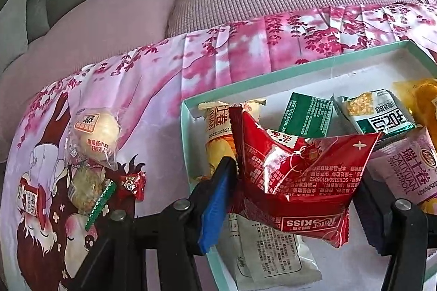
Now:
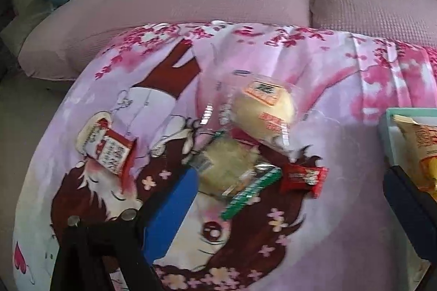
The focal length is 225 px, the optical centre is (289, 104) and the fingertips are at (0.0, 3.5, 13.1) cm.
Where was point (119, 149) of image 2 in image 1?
[32, 197]
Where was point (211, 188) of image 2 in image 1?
[78, 208]
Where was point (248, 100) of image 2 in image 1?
[79, 133]
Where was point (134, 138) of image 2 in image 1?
[39, 186]
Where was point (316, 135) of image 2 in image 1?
[141, 144]
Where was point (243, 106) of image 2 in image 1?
[80, 139]
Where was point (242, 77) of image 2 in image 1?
[79, 115]
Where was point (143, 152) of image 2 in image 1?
[48, 195]
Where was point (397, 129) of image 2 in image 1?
[202, 117]
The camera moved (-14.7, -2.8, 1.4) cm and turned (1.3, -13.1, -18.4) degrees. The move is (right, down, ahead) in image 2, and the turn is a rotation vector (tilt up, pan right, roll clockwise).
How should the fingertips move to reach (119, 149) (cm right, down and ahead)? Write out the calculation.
Match in image 1: (32, 197)
Lens distortion: too large to triangulate
Depth by eye: about 17.5 cm
Right of the camera: about -16.9 cm
Down from the camera: about 4.5 cm
From the fingertips = (right, down, depth) - fingertips = (-16.9, 4.5, 17.5) - (0.0, 3.5, 13.1) = (-16.9, 1.0, 4.4) cm
Would the fingertips close on that exact spot? no
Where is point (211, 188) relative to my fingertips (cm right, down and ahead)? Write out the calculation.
Match in image 1: (78, 208)
Lens distortion: too large to triangulate
Depth by eye: about 17.4 cm
Right of the camera: about -6.6 cm
Down from the camera: about 7.2 cm
From the fingertips = (right, down, depth) - fingertips = (-6.6, 7.2, 17.4) - (0.0, 3.5, 13.1) = (-6.6, 3.7, 4.3) cm
Would the fingertips close on that exact spot? no
